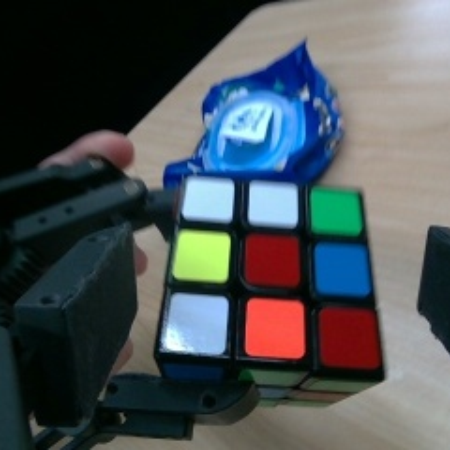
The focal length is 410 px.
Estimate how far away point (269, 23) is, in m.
0.561
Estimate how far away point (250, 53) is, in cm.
52.3
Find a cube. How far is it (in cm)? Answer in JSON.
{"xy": [270, 282], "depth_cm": 10.6}
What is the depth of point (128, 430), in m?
0.107
